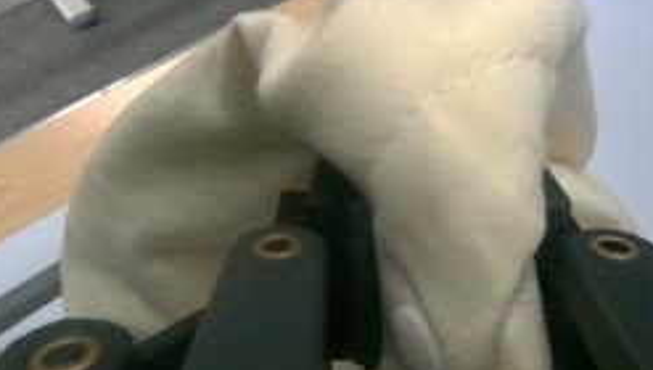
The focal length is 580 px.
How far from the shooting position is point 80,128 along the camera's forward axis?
1.654ft

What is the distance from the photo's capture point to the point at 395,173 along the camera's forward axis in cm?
8.1

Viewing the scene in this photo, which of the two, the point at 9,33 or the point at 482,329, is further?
the point at 9,33

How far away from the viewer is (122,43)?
5.081ft

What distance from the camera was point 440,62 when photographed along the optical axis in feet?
0.267

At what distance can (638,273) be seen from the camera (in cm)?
7.2

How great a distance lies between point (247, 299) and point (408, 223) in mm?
25

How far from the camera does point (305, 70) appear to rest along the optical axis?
0.280 feet

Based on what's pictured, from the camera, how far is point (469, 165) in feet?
0.254

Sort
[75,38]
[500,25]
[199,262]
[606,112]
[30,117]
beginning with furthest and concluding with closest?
[75,38] → [30,117] → [606,112] → [199,262] → [500,25]

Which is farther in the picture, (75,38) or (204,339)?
(75,38)

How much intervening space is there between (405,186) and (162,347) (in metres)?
0.039

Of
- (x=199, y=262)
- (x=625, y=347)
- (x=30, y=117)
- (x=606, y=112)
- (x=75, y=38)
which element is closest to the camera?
(x=625, y=347)

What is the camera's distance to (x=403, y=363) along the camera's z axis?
0.273 ft

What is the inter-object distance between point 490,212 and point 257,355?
0.036 meters

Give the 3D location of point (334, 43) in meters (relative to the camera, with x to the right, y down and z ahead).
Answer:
(0.001, -0.020, 0.083)

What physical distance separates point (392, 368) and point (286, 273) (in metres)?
0.024

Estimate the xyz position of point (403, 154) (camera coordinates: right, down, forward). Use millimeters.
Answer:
(11, -4, 81)

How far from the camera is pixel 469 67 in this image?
0.266 ft

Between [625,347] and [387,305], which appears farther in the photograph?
[387,305]

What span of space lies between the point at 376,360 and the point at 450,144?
1.42 inches

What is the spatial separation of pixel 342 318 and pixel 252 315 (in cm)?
2.5

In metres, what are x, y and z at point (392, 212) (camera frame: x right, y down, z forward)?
(0.010, 0.004, 0.082)
